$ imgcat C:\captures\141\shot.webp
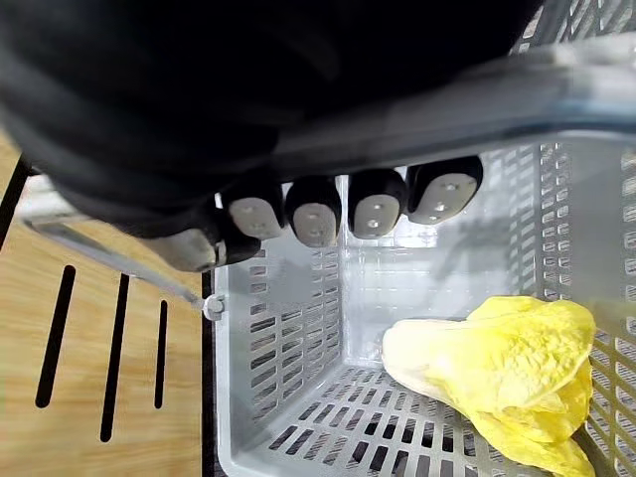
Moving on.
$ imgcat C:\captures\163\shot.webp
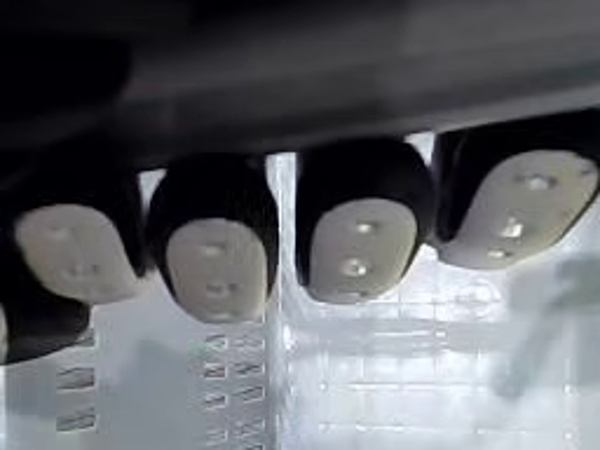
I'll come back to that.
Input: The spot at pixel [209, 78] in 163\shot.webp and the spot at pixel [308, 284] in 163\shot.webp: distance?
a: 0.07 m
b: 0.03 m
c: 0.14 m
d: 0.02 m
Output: b
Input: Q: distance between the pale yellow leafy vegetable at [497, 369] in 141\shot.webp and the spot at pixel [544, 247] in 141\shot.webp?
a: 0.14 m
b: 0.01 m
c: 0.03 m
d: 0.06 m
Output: a
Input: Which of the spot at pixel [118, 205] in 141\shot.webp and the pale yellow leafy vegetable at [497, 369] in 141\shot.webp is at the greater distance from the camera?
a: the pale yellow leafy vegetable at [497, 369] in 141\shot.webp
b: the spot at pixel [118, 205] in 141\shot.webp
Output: a
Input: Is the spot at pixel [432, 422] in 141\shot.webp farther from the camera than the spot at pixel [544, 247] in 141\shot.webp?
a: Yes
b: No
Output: b
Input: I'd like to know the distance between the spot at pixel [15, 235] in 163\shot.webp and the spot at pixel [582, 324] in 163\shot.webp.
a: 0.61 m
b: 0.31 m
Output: b
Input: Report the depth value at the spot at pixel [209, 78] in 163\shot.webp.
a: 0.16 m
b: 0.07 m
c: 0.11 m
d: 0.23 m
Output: b
